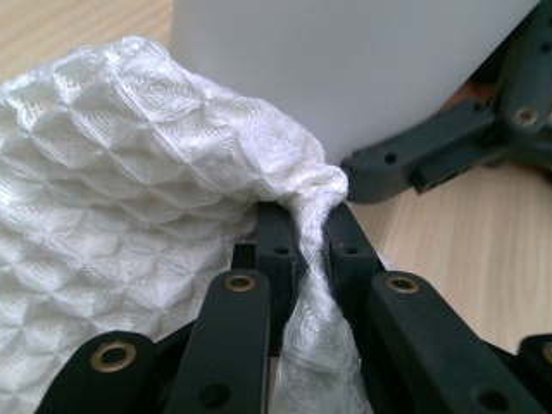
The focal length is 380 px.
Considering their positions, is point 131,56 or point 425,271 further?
point 425,271

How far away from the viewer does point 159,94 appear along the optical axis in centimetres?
8.4

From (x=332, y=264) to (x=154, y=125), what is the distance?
0.05 m

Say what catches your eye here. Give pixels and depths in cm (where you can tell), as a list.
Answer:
- white cup (351, 71)
- white waffle-weave cloth (76, 259): 9.3 cm

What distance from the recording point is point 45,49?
168mm

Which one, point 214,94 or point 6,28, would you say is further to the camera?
point 6,28

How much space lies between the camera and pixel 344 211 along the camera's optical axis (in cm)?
9.6

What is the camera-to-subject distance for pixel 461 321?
0.06 m

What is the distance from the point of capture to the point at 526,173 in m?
0.24

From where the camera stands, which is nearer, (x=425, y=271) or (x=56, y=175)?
(x=56, y=175)

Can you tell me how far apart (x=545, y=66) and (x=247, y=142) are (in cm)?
8.6

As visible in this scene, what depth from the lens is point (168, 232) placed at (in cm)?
10.1

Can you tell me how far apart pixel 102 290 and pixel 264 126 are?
5.9 centimetres

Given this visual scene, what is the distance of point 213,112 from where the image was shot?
8.7 centimetres

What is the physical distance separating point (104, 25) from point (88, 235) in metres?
0.14

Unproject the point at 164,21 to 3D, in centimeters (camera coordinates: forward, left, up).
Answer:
(20.5, 6.2, 10.3)

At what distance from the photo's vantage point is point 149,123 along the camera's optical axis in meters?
0.08

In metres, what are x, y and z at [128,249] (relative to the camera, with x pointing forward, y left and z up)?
(0.099, 0.039, -0.011)
